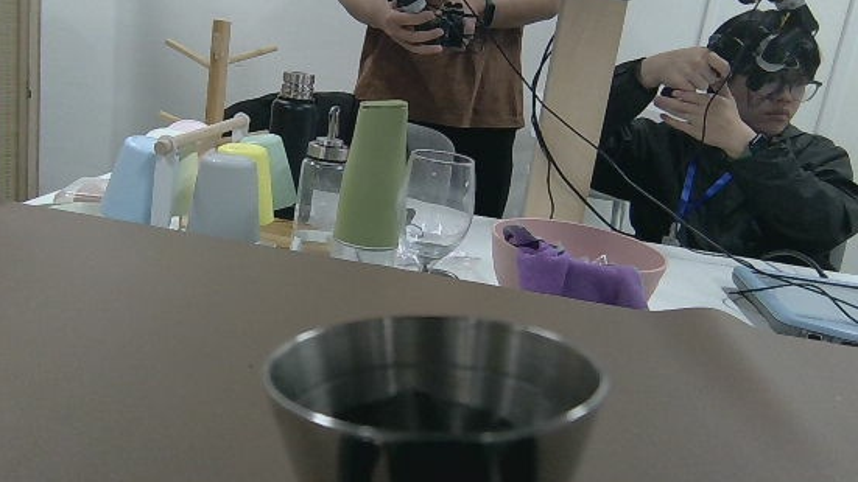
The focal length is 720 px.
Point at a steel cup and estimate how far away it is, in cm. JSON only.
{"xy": [433, 447], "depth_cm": 16.2}
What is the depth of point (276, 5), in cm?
250.7
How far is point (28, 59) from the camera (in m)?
1.812
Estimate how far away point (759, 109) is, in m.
1.387
